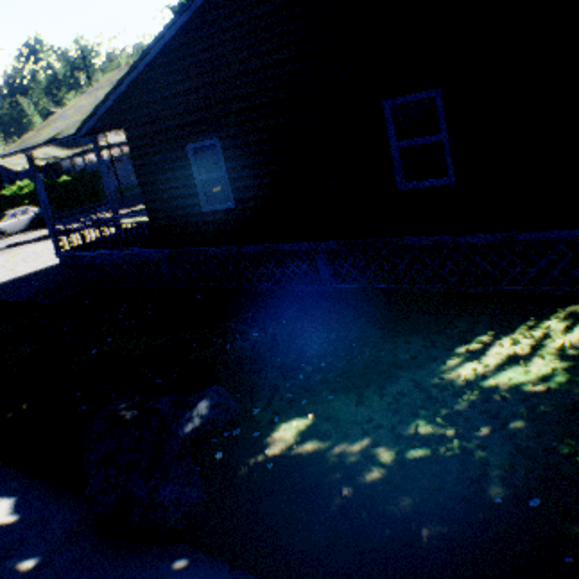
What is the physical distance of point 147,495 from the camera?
23.1 feet

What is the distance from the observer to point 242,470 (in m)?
6.86

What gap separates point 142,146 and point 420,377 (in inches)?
364

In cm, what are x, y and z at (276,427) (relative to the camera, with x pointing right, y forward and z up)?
(-19, 742, -170)

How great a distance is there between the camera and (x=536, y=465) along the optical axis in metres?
5.84

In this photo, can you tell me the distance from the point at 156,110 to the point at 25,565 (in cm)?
958

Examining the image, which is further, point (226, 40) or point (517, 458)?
point (226, 40)

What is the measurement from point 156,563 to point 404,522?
3161mm

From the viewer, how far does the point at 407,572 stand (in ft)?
18.2

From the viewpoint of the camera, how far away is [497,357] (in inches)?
315

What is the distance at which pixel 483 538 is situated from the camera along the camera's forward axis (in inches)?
201

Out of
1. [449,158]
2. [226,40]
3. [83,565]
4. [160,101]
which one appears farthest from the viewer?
[160,101]

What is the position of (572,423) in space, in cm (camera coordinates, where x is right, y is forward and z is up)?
(291, 633, -136)

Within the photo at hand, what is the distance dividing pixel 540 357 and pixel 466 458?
2.28m

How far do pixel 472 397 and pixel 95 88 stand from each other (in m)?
16.7

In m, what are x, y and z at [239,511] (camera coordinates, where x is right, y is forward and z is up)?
(-0.60, 6.80, -2.52)

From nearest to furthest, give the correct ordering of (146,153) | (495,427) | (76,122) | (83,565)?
(495,427) < (83,565) < (146,153) < (76,122)

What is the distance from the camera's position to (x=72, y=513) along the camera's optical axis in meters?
8.25

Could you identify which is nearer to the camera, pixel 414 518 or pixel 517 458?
pixel 414 518

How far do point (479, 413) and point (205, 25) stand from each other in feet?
29.9

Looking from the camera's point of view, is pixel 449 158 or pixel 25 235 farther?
pixel 25 235

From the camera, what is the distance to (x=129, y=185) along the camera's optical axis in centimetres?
6066

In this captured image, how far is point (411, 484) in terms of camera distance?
591 cm
